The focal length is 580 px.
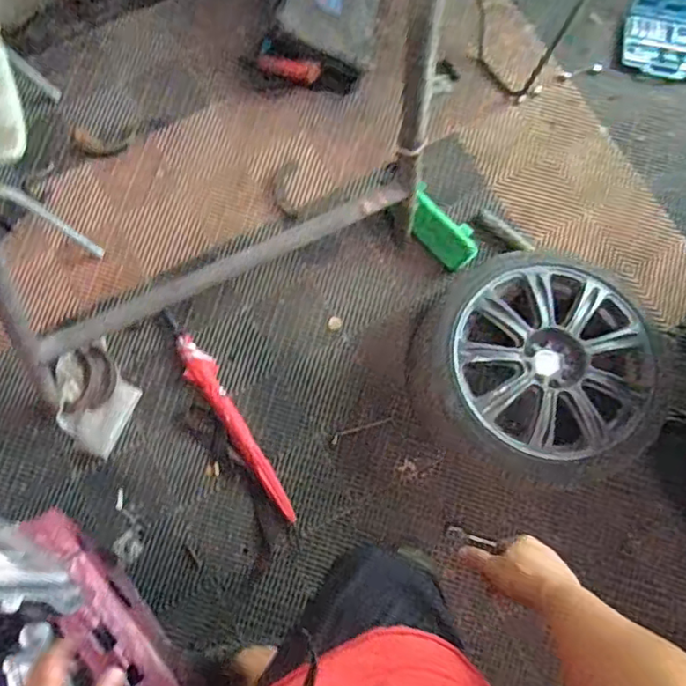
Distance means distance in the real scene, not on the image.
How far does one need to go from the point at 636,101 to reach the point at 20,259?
6.281ft

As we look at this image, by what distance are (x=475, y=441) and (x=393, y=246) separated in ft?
2.11

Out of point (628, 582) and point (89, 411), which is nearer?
point (89, 411)

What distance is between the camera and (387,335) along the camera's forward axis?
1633 mm

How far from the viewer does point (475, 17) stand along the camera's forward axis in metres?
1.91

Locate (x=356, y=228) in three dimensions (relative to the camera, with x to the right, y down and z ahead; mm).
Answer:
(26, -317, 1732)

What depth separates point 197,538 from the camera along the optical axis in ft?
4.61

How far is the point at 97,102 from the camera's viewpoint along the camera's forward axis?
69.73 inches

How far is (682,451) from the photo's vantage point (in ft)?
5.14

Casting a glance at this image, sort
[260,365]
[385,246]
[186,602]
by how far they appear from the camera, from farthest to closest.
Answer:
[385,246], [260,365], [186,602]

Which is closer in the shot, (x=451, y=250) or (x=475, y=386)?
(x=475, y=386)

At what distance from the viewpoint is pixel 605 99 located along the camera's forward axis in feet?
6.64

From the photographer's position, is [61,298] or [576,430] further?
[61,298]

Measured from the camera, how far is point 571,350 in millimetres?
1484

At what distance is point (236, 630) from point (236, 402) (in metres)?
0.58

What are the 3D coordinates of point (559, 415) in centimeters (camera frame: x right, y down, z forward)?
(49.1, 17.7, 141.2)

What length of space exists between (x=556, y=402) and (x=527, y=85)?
1.06 meters

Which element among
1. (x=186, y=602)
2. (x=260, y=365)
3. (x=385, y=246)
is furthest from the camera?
(x=385, y=246)

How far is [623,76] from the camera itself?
2.06 m

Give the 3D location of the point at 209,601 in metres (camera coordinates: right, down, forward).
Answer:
(-0.333, 0.645, 1.343)

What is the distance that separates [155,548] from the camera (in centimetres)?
138.0

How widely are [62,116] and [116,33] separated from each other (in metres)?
0.41

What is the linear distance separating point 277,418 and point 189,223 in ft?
2.06
